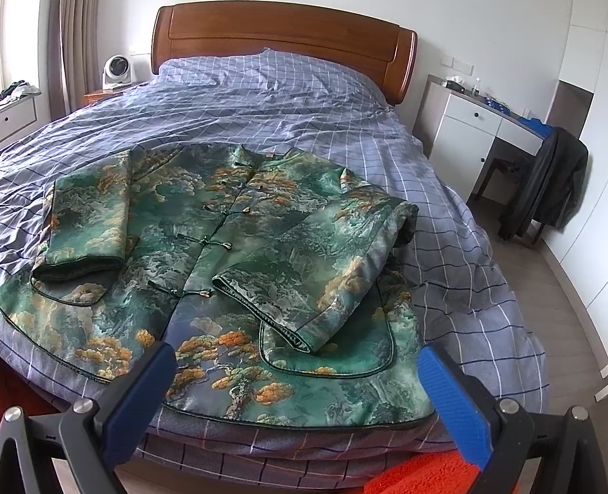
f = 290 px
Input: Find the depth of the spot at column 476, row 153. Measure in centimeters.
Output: 162.0cm, roughly.
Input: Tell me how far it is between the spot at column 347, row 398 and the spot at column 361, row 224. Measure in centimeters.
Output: About 22.2cm, straight-line.
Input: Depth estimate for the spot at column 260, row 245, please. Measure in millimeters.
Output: I'd estimate 400mm.
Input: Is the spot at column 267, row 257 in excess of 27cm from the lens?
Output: yes
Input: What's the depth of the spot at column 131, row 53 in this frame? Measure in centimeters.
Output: 173.6cm.
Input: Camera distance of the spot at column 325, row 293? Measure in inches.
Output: The spot at column 325, row 293 sits about 12.5in away.
